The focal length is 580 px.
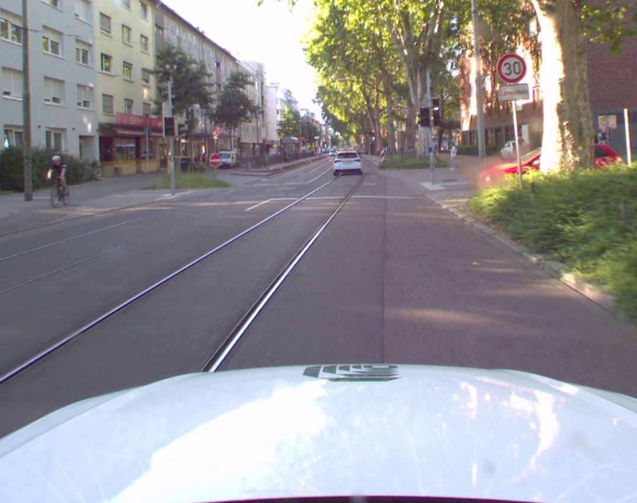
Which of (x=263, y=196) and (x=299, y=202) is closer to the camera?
(x=299, y=202)

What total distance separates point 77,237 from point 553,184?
29.2 ft

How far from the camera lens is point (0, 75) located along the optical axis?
2761 cm

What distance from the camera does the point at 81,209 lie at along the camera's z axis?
1858cm

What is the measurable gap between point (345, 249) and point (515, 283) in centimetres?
296

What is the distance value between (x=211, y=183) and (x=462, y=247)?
20231 millimetres

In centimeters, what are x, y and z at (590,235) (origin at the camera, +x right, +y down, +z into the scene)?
(342, -21, 718)

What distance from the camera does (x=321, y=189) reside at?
22.3 metres

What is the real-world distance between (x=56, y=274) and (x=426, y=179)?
1999 cm

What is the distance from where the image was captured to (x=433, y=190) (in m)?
20.4

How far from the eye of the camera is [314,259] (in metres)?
8.18

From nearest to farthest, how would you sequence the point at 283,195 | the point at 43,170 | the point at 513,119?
the point at 283,195, the point at 43,170, the point at 513,119

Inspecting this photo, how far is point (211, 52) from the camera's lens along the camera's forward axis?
226 ft

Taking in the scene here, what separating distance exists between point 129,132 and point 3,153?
14.6 meters

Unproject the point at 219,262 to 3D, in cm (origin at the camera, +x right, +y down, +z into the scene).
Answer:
(-137, 12, 829)

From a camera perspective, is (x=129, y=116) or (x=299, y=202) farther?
(x=129, y=116)

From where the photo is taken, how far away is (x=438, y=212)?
13750 mm

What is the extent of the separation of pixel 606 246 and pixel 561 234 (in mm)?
1478

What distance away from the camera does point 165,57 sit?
44.1 metres

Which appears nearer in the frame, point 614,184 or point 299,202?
point 614,184

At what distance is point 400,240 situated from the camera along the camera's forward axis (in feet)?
31.5

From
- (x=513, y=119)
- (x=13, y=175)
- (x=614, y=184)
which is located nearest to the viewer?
(x=614, y=184)

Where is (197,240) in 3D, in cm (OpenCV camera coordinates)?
(-210, -23, 1037)
